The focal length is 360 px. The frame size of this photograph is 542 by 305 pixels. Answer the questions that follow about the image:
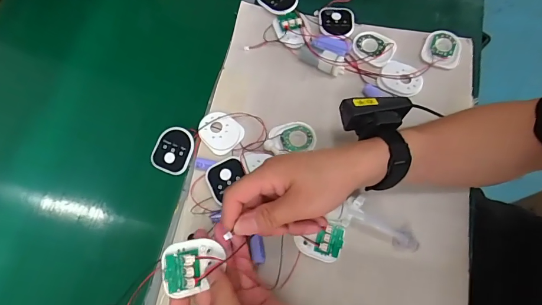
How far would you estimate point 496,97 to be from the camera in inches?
60.92

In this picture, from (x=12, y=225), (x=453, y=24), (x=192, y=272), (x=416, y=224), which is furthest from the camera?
(x=12, y=225)

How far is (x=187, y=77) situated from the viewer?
0.96 meters

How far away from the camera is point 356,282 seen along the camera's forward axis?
40.5 cm

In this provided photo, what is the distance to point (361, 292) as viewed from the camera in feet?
1.32

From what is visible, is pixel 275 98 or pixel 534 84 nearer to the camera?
pixel 275 98

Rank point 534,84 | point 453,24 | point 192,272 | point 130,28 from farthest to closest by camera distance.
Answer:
point 534,84
point 130,28
point 453,24
point 192,272

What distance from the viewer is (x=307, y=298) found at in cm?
39.3

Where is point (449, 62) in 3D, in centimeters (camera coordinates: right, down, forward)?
(24.1, -12.2, 48.9)

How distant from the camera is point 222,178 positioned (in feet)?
1.40

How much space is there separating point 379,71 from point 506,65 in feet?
4.49

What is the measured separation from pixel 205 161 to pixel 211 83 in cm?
58.8

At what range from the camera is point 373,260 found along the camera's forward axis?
1.352ft

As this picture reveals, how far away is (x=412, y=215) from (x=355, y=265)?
8.9 cm

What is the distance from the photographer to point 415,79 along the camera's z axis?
1.576ft

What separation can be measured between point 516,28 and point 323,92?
59.81 inches

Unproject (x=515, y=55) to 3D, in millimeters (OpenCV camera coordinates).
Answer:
(1039, -410, 1529)

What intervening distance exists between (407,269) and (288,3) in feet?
1.28

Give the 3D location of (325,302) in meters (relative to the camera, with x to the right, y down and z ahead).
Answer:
(0.060, 0.164, 0.394)

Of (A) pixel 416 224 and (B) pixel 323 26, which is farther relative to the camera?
(B) pixel 323 26

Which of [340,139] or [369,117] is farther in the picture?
[340,139]

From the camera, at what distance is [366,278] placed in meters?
0.41

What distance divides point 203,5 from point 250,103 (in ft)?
1.76
